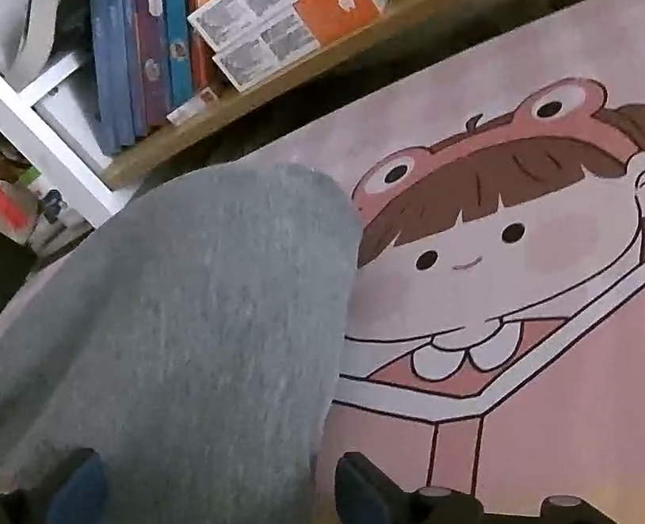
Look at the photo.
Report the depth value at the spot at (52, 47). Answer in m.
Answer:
~0.511 m.
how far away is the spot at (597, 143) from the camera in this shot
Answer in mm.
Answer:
~221 mm.
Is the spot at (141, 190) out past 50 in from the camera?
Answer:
No.
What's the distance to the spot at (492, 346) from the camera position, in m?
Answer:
~0.179 m.
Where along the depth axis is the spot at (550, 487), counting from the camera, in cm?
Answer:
~13.1 cm.
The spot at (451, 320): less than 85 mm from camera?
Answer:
No.
